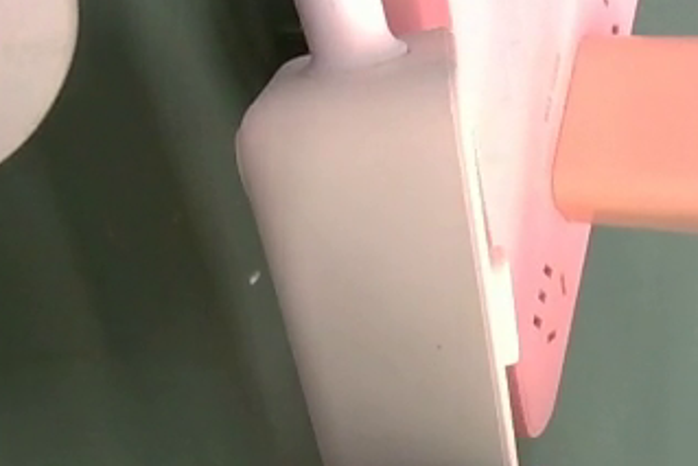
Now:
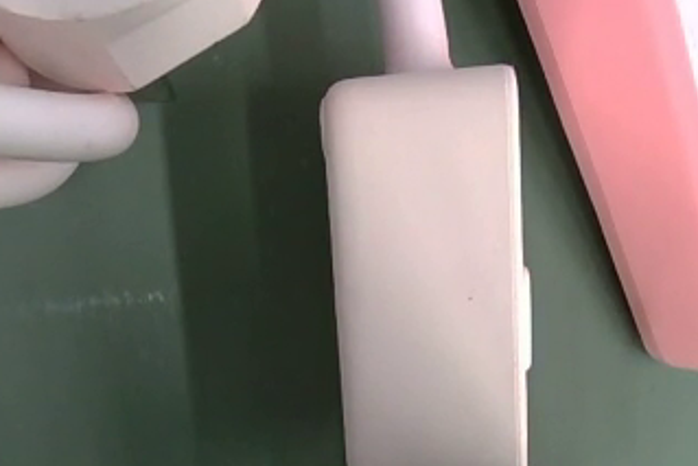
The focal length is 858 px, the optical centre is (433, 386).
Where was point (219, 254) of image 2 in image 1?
[19, 324]
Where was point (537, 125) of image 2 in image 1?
hidden
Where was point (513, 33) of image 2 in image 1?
hidden
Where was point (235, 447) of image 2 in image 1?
out of view
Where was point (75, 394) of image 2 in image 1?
out of view
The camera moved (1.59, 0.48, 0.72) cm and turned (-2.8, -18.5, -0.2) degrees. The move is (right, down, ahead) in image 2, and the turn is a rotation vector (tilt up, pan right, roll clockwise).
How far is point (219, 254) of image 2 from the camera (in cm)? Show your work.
In image 1: (19, 324)
Lens distortion: small
Without the rotation = (19, 324) rotated by (2.8, 18.5, 0.2) degrees = (323, 288)
Parallax in x = 323 - 219 = 104 px
Pixels from centre = 323 - 433 = -110 px
Depth = (focal length * move right - pixels from centre * move ahead) / parallax = (858 * 1.59 - (-110) * 0.72) / 104 = (1364.22 - (-79.2)) / 104 = 1443.42 / 104 = 13.9 cm
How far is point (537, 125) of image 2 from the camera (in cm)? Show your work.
In image 1: hidden, so can't triangulate
Depth by eye ~ 18.0 cm
